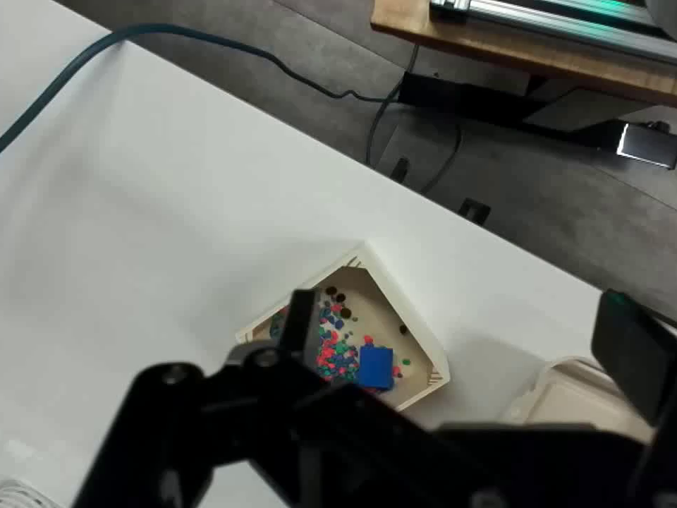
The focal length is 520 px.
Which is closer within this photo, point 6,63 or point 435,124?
point 6,63

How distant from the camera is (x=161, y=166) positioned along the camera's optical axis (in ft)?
1.646

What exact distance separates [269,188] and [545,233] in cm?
109.7

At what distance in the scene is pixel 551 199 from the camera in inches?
54.03

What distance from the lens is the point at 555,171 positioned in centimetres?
136.2

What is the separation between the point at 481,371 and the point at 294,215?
0.227m

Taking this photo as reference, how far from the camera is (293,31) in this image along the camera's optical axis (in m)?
1.396

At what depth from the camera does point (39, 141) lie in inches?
20.44

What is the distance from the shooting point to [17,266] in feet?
1.780

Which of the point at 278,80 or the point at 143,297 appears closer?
the point at 143,297

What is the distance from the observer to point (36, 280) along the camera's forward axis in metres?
0.541

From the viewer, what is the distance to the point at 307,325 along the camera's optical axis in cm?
13.3

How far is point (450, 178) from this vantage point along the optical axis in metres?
1.410

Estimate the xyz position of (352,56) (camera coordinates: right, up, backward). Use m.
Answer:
(0.039, 0.525, -1.378)

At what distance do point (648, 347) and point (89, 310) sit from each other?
1.729ft

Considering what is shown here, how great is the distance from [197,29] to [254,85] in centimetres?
21.6

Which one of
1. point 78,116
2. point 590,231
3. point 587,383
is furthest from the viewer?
point 590,231

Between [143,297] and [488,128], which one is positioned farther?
[488,128]

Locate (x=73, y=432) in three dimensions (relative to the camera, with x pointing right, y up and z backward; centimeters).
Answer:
(-28.0, -18.9, -55.9)

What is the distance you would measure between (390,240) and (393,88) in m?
0.999

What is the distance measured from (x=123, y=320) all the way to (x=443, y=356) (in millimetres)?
320

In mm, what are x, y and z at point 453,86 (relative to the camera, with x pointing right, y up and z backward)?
(283, 413, -1267)

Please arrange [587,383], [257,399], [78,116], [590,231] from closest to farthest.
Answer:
[257,399], [587,383], [78,116], [590,231]
